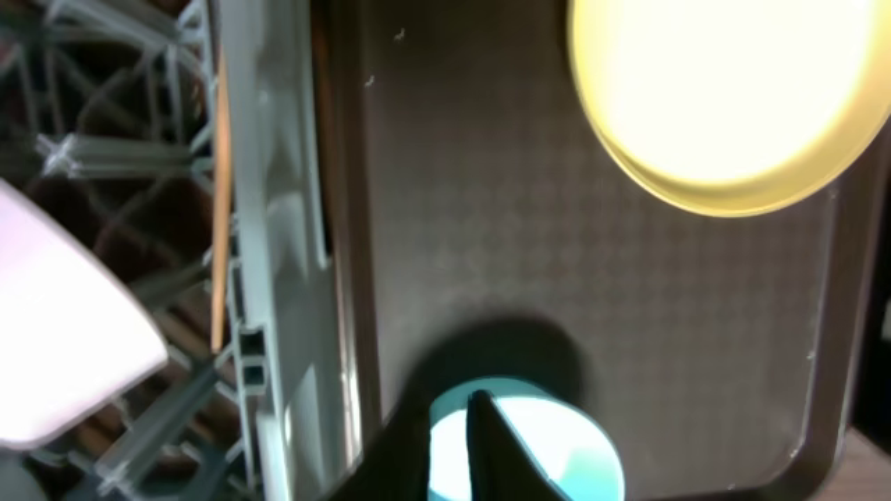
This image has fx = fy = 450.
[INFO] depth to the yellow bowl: 24 centimeters.
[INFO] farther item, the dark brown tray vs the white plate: The dark brown tray.
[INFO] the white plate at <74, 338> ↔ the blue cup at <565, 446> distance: 23 centimeters.
